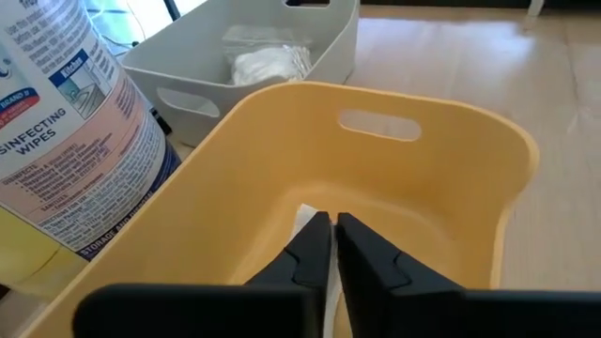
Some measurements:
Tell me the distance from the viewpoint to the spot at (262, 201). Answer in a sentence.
The z-distance from the camera to the spot at (262, 201) is 20.1 cm.
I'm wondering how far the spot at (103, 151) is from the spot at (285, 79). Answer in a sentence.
distance from the spot at (285, 79) to the spot at (103, 151) is roughly 17.6 cm
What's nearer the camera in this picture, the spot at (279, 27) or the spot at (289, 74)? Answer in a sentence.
Comparing the spot at (279, 27) and the spot at (289, 74), the smaller distance from the camera belongs to the spot at (289, 74).
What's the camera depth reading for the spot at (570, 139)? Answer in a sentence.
The image puts the spot at (570, 139) at a depth of 22.1 cm.
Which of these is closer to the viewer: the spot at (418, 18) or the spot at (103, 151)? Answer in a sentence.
Depth-wise, of the spot at (418, 18) and the spot at (103, 151), the nearer is the spot at (103, 151).
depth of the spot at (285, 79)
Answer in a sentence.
Looking through the camera, the spot at (285, 79) is about 26.9 cm away.
